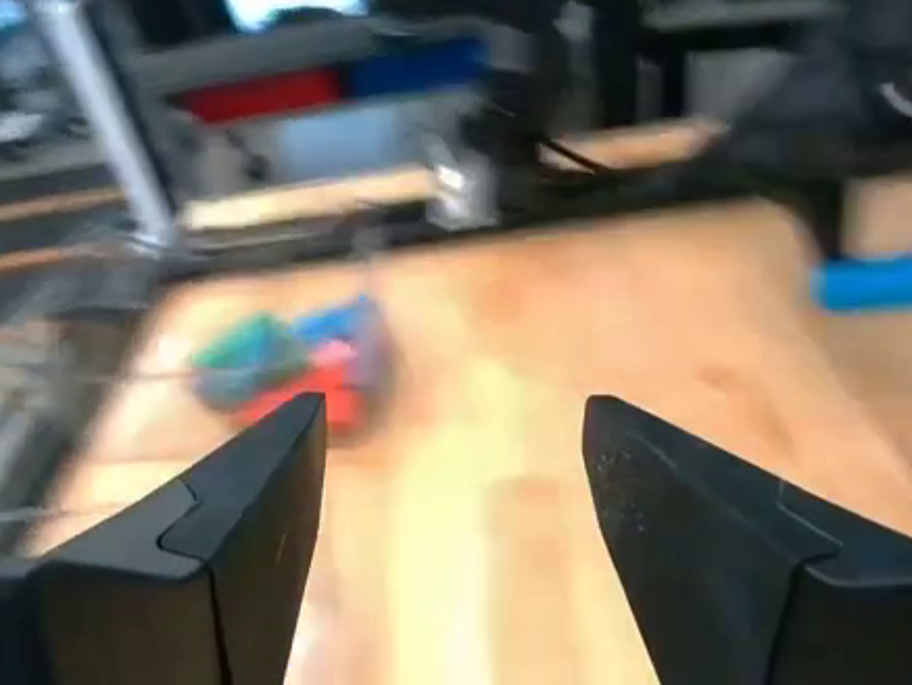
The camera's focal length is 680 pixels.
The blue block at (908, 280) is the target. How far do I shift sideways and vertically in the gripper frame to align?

right 25.8 centimetres, down 4.7 centimetres

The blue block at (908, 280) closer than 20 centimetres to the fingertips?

no

